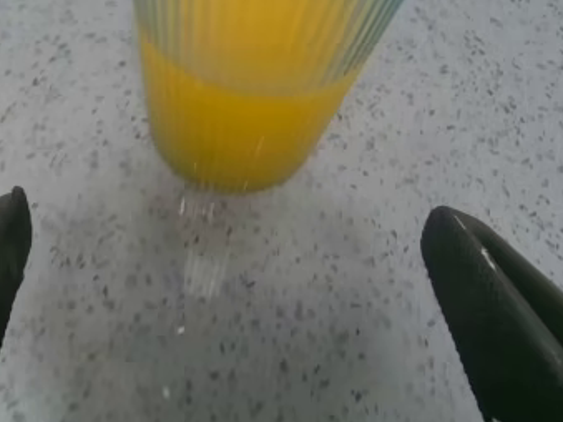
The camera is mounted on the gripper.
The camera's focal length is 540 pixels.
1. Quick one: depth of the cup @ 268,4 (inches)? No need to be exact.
around 5 in
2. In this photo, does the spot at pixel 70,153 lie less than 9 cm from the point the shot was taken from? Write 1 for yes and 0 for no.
0
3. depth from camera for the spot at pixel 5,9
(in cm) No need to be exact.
around 24 cm
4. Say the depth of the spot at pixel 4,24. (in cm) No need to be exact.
around 23 cm
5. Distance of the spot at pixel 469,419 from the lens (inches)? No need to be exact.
around 8 in
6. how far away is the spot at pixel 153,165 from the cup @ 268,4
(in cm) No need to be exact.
around 11 cm
